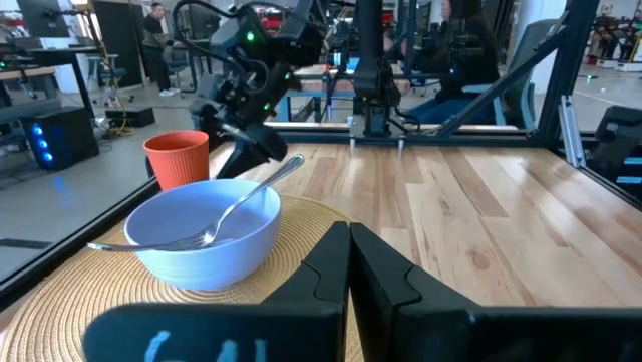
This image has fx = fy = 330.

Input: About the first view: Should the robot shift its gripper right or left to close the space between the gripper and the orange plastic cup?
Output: left
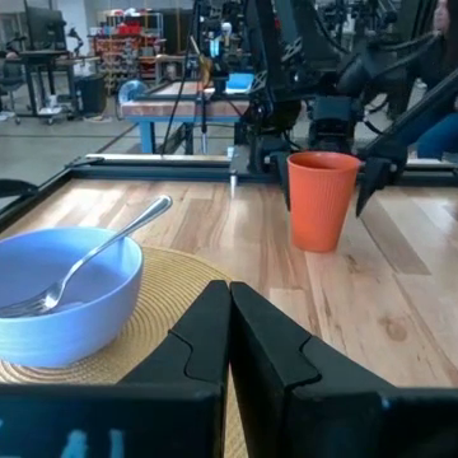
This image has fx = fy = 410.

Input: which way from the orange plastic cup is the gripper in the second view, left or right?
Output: left
